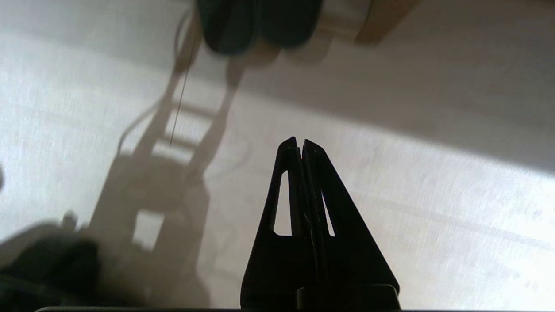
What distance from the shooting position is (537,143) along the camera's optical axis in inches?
18.68

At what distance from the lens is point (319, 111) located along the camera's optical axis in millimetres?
479

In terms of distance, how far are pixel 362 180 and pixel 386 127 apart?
0.099 metres

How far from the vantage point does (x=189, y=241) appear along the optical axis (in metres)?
0.501

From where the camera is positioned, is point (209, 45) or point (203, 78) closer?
point (209, 45)

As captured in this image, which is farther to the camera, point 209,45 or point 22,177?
point 22,177

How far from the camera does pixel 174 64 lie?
47.9 centimetres

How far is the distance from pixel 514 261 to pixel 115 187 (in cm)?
71.3

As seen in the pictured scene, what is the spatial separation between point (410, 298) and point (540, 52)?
46.8 centimetres

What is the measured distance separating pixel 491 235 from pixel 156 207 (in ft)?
1.933

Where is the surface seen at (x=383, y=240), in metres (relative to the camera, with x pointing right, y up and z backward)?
(0.184, -0.146, -0.494)

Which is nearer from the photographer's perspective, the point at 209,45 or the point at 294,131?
the point at 209,45

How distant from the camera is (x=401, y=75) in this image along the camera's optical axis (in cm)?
47.1

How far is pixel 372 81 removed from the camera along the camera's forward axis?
1.552ft

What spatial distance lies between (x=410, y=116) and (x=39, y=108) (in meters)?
0.635

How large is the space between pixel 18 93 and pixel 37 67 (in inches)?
2.24

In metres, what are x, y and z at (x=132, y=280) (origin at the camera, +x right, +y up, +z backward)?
(-0.262, -0.225, -0.507)

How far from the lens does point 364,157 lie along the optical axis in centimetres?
48.4

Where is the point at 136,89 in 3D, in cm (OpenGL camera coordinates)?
(-24.1, 11.3, -48.3)

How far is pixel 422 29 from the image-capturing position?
464 mm

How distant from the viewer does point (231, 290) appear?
505mm
